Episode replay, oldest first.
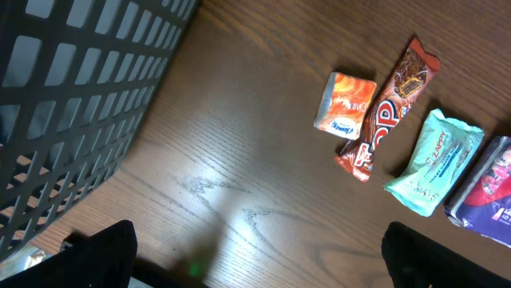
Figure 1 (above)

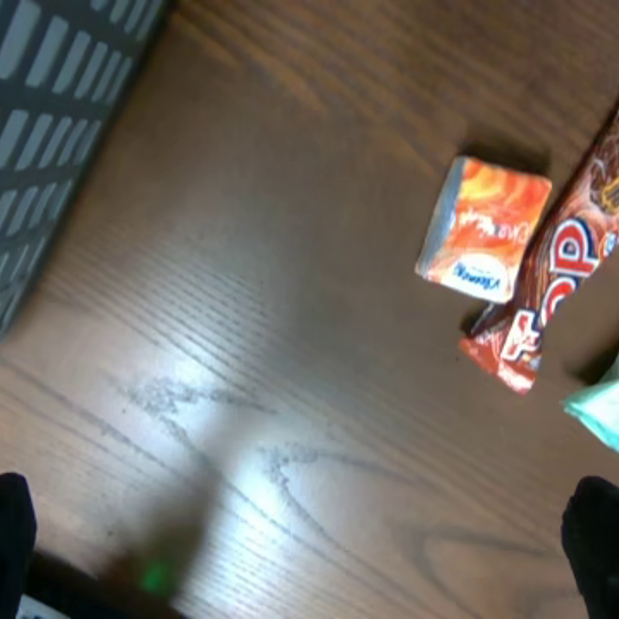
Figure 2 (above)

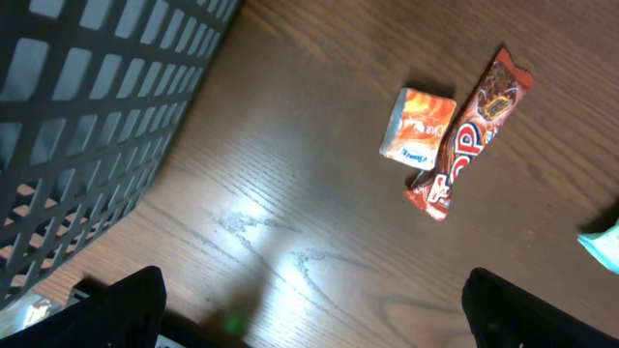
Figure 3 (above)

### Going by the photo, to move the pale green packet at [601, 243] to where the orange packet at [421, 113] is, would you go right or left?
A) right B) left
B

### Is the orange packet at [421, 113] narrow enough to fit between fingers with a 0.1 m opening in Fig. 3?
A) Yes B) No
A

